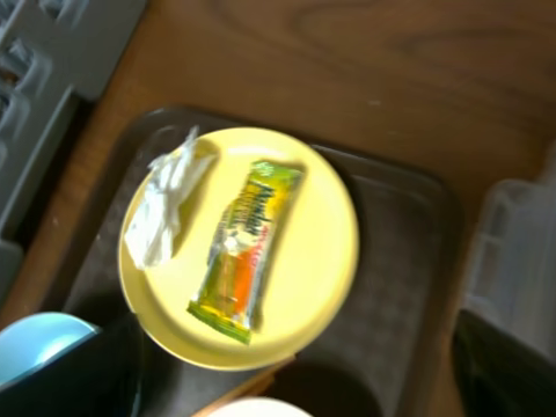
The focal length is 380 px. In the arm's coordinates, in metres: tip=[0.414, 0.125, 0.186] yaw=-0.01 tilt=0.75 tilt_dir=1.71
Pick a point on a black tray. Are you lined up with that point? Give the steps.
Black tray: pixel (379, 341)
Going straight down, the gripper lands at: (326, 333)
Gap right in the image ≈ 0.038 m
Gap up in the image ≈ -0.005 m
Image right, in the arm's axes = (cos(yaw), sin(yaw)) = (cos(-0.01), sin(-0.01)) = (1.000, -0.010)
Image up, in the arm's axes = (-sin(yaw), cos(yaw)) = (0.010, 1.000)
Move = gap right · image right + gap up · image up = 0.038 · (1.000, -0.010) + (-0.005) · (0.010, 1.000) = (0.038, -0.005) m
New position = tip + move = (0.414, 0.125) + (0.038, -0.005) = (0.452, 0.120) m
Distance to move = √(0.038² + (-0.005)²) = 0.038 m
Lined up (within 0.02 m)? 0.038 ≥ 0.02, so no
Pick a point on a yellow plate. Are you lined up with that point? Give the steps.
Yellow plate: pixel (314, 256)
Going straight down, the gripper lands at: (326, 333)
Gap right in the image ≈ -0.008 m
Gap up in the image ≈ 0.057 m
Image right, in the arm's axes = (cos(yaw), sin(yaw)) = (cos(-0.01), sin(-0.01)) = (1.000, -0.010)
Image up, in the arm's axes = (-sin(yaw), cos(yaw)) = (0.010, 1.000)
Move = gap right · image right + gap up · image up = -0.008 · (1.000, -0.010) + 0.057 · (0.010, 1.000) = (-0.007, 0.057) m
New position = tip + move = (0.414, 0.125) + (-0.007, 0.057) = (0.407, 0.182) m
Distance to move = √((-0.007)² + 0.057²) = 0.057 m
Lined up (within 0.02 m)? 0.057 ≥ 0.02, so no
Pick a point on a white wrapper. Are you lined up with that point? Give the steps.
White wrapper: pixel (178, 169)
Going straight down, the gripper lands at: (326, 333)
Gap right in the image ≈ -0.108 m
Gap up in the image ≈ 0.119 m
Image right, in the arm's axes = (cos(yaw), sin(yaw)) = (cos(-0.01), sin(-0.01)) = (1.000, -0.010)
Image up, in the arm's axes = (-sin(yaw), cos(yaw)) = (0.010, 1.000)
Move = gap right · image right + gap up · image up = -0.108 · (1.000, -0.010) + 0.119 · (0.010, 1.000) = (-0.107, 0.120) m
New position = tip + move = (0.414, 0.125) + (-0.107, 0.120) = (0.307, 0.245) m
Distance to move = √((-0.107)² + 0.120²) = 0.161 m
Lined up (within 0.02 m)? 0.161 ≥ 0.02, so no
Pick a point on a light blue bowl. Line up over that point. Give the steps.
Light blue bowl: pixel (39, 336)
Going straight down, the gripper lands at: (326, 333)
Gap right in the image ≈ -0.211 m
Gap up in the image ≈ -0.004 m
Image right, in the arm's axes = (cos(yaw), sin(yaw)) = (cos(-0.01), sin(-0.01)) = (1.000, -0.010)
Image up, in the arm's axes = (-sin(yaw), cos(yaw)) = (0.010, 1.000)
Move = gap right · image right + gap up · image up = -0.211 · (1.000, -0.010) + (-0.004) · (0.010, 1.000) = (-0.211, -0.002) m
New position = tip + move = (0.414, 0.125) + (-0.211, -0.002) = (0.203, 0.123) m
Distance to move = √((-0.211)² + (-0.002)²) = 0.211 m
Already lined up (within 0.02 m)? 0.211 ≥ 0.02, so no
